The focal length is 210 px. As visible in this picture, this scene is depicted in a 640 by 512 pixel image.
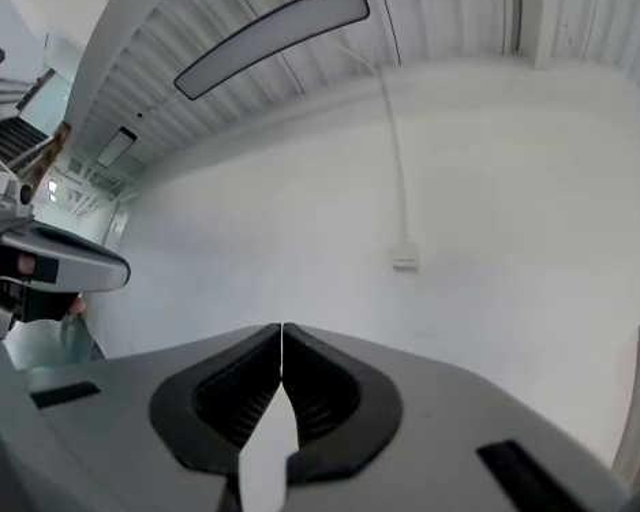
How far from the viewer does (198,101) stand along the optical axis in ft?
4.28

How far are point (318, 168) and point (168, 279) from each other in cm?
128.9

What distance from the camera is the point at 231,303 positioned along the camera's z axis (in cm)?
98.3

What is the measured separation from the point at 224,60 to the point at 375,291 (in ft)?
4.38

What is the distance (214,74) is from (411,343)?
1583mm

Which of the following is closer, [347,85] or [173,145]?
[347,85]

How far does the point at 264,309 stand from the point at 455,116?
1.27 m

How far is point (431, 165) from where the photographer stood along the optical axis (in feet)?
2.58

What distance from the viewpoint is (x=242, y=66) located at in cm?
76.8

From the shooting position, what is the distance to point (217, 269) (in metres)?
1.08

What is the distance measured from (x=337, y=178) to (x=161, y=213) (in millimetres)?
1722

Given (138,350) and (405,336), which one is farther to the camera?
(138,350)

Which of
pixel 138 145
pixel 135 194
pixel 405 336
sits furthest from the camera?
pixel 135 194

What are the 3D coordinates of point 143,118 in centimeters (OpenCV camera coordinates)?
(-184.1, -145.4, 140.2)

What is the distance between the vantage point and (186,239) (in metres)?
1.29

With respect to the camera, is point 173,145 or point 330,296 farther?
point 173,145

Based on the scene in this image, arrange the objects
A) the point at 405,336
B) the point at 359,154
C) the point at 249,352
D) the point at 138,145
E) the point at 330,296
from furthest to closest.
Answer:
the point at 138,145
the point at 359,154
the point at 330,296
the point at 405,336
the point at 249,352

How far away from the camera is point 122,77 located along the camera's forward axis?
88.1 centimetres

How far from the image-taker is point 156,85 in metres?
1.06

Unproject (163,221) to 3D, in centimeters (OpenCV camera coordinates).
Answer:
(-142.3, -28.4, 153.0)

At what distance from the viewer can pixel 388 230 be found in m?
0.80

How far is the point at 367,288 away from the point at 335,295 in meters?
0.13

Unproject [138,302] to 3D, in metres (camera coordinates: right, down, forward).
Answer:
(-1.530, 0.456, 1.363)
